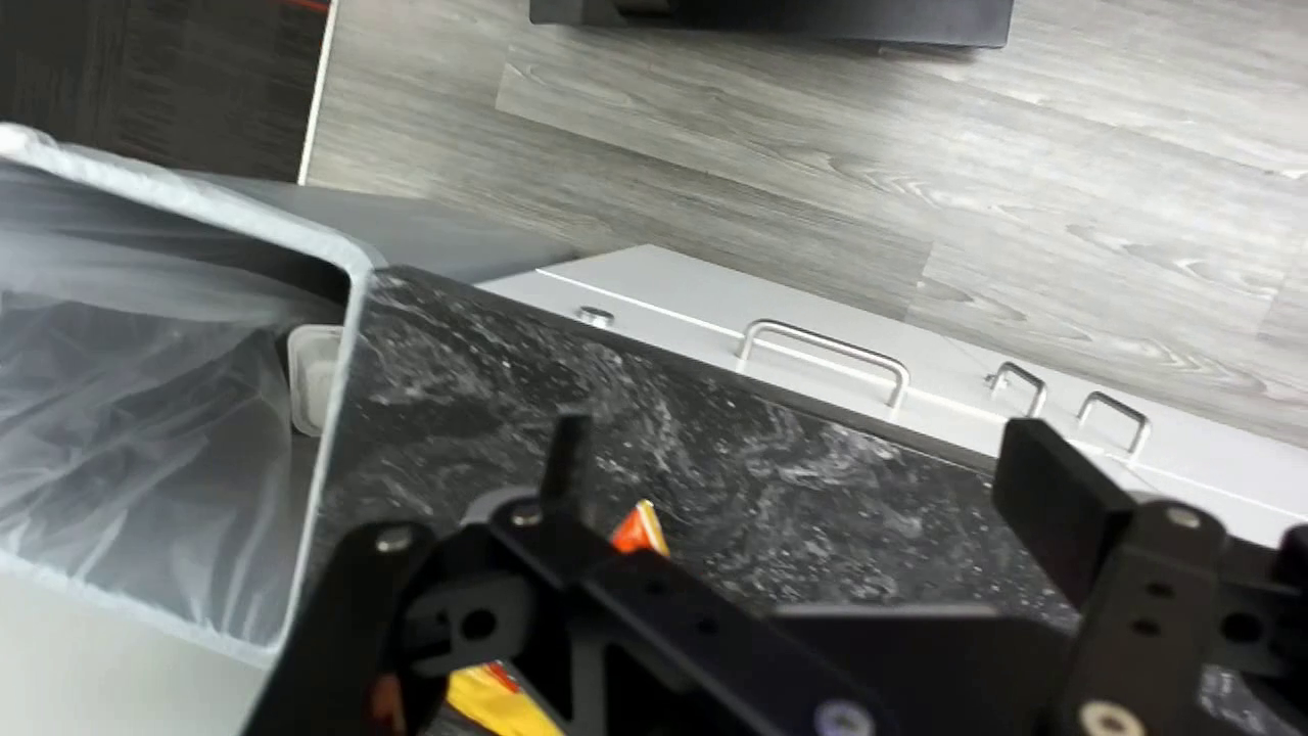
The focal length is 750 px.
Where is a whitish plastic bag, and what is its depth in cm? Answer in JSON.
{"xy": [151, 504], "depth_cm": 69.7}
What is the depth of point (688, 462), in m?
0.37
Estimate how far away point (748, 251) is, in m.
1.20
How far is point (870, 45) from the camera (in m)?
1.11
